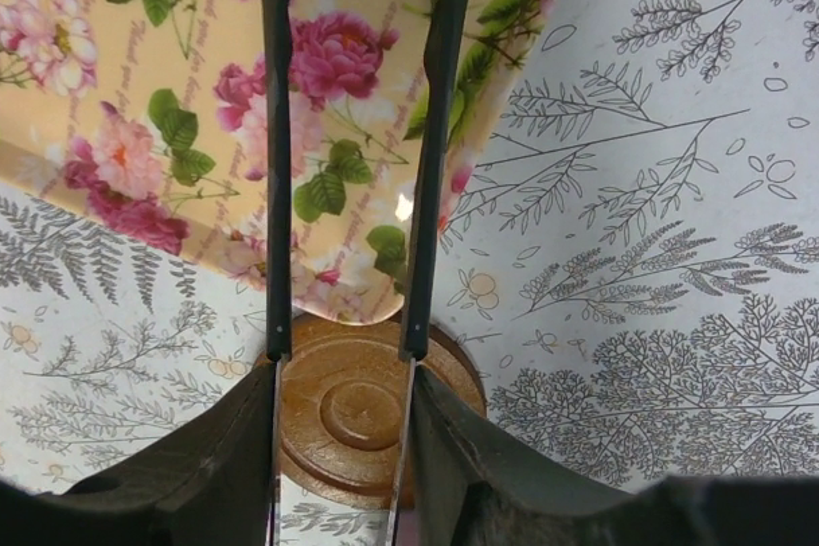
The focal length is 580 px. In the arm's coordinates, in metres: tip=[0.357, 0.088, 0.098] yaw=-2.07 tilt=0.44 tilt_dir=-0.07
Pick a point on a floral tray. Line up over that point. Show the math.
Floral tray: at (81, 71)
Going straight down, the gripper lands at: (389, 241)
Error right in the picture ≈ -0.118 m
Error up in the picture ≈ 0.062 m
Picture right, in the arm's axes = (cos(yaw), sin(yaw)) = (cos(-2.07), sin(-2.07)) = (-0.479, -0.878)
Picture up, in the arm's axes = (-sin(yaw), cos(yaw)) = (0.878, -0.479)
Move = error right · picture right + error up · picture up = -0.118 · (-0.479, -0.878) + 0.062 · (0.878, -0.479) = (0.111, 0.074) m
Target = tip + move = (0.357, 0.088) + (0.111, 0.074) = (0.468, 0.162) m
Distance to move = √(0.111² + 0.074²) = 0.133 m
Lined up to begin with (within 0.02 m)? 0.133 ≥ 0.02, so no
